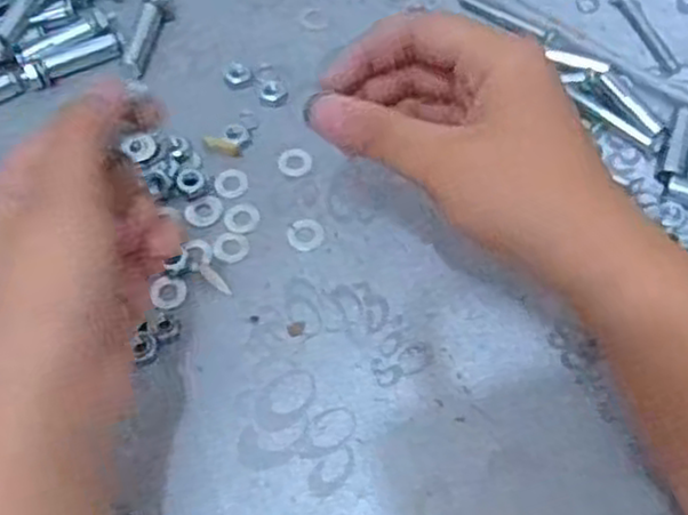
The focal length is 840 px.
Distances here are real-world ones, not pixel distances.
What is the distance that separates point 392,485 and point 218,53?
0.241 m

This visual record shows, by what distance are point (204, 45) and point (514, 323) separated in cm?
21.7

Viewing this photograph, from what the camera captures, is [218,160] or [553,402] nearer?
[553,402]

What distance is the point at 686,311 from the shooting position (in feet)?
0.905

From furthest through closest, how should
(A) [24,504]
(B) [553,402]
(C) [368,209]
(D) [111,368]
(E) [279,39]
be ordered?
(E) [279,39] > (C) [368,209] > (B) [553,402] > (D) [111,368] > (A) [24,504]

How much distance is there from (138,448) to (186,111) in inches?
6.85

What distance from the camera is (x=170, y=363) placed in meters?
0.347

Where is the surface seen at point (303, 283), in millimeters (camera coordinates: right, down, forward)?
(-18, 12, 367)

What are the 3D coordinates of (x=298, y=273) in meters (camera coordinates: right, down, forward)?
(-0.020, 0.007, 0.370)

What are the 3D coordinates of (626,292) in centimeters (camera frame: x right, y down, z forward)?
(9.4, 1.2, 28.3)

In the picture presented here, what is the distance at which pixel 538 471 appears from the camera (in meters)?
0.322

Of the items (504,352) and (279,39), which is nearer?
(504,352)

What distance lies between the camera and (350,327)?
1.164 ft

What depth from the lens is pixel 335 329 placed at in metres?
0.355

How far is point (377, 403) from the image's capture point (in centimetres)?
33.7

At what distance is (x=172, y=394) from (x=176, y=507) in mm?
47

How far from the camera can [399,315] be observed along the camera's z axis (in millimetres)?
356

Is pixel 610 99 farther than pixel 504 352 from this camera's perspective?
Yes

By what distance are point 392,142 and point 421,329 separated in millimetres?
87

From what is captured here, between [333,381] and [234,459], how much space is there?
51 mm

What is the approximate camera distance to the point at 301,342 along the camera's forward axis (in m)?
0.353

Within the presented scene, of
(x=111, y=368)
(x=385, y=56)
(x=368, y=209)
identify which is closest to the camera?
(x=111, y=368)

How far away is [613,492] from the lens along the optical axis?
317 mm
